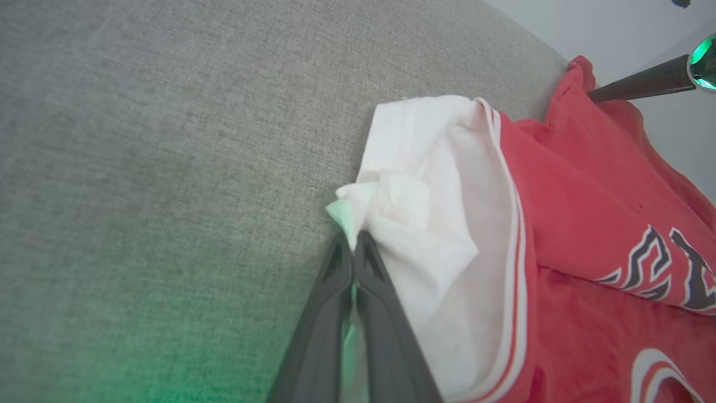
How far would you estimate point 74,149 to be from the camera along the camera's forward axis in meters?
0.075

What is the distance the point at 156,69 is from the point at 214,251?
6.5 cm

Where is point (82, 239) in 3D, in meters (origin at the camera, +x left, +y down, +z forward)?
(0.073, 0.012, 0.071)

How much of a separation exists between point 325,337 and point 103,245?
0.214 feet

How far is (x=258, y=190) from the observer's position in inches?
3.56

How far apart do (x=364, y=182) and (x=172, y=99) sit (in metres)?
0.070

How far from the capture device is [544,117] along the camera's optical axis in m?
0.181

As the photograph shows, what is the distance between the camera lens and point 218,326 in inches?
3.03

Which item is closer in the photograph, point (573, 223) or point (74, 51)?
point (74, 51)

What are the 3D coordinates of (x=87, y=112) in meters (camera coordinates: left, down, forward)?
(0.080, -0.024, 0.079)

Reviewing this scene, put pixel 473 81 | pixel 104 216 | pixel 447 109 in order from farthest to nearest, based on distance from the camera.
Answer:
1. pixel 473 81
2. pixel 447 109
3. pixel 104 216

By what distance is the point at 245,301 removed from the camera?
0.081 m

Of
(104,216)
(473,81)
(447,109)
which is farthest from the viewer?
(473,81)

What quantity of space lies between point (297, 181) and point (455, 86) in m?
0.106

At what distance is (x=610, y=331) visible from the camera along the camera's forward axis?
0.407ft

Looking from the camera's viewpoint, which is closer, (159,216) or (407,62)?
(159,216)

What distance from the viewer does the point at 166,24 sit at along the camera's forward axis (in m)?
0.097

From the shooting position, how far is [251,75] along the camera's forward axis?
0.102 meters

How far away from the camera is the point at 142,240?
0.076 m

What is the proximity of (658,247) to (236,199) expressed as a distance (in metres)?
0.204

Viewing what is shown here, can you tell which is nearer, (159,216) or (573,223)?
(159,216)

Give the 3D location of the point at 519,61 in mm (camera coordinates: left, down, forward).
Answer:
(-118, -94, 193)
